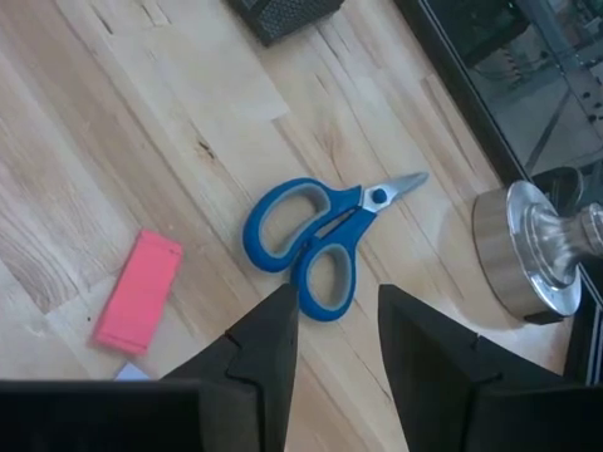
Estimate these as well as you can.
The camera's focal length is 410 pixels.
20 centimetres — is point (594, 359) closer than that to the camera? No
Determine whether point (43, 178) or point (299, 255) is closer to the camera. point (43, 178)
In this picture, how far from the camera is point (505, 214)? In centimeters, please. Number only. 34.0
